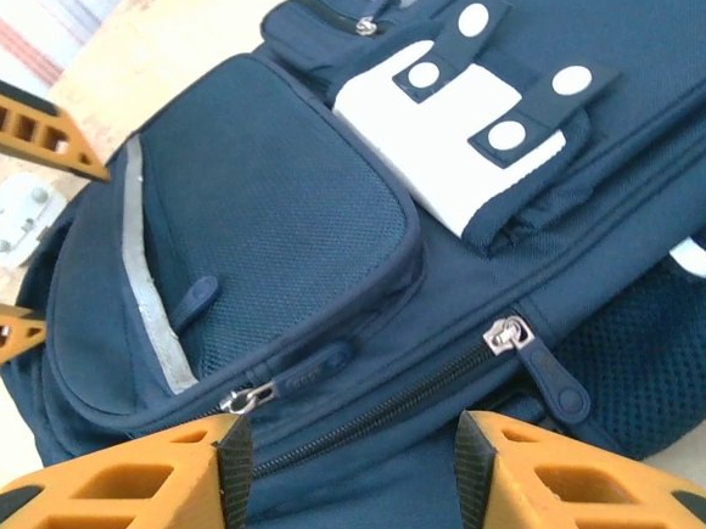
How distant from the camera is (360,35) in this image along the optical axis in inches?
10.51

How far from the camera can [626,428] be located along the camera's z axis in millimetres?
159

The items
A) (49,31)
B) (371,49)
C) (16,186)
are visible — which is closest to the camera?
(371,49)

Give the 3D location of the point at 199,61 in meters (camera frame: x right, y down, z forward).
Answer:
(-0.170, -0.225, 0.525)

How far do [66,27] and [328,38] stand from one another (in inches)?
25.53

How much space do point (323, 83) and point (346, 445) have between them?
0.627ft

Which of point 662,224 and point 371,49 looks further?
point 371,49

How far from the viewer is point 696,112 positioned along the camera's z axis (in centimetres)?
17.6

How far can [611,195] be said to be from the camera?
0.174m

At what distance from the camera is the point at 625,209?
170 mm

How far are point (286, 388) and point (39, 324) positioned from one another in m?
0.137

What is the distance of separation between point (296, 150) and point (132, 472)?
18.4 cm

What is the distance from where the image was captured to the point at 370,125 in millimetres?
226

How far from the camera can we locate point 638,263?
16.7 centimetres

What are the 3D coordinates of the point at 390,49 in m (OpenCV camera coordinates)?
(0.019, -0.112, 0.248)

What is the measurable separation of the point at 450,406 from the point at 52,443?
159mm

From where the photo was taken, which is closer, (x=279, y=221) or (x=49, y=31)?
(x=279, y=221)

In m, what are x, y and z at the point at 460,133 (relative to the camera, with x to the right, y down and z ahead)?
(0.045, -0.055, 0.202)

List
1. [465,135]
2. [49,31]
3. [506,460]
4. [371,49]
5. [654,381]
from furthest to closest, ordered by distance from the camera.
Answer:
[49,31], [371,49], [465,135], [654,381], [506,460]

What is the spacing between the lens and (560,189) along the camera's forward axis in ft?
0.570

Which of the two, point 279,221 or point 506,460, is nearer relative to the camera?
point 506,460

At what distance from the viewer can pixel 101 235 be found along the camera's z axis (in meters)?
0.249

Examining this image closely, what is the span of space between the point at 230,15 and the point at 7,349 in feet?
1.534
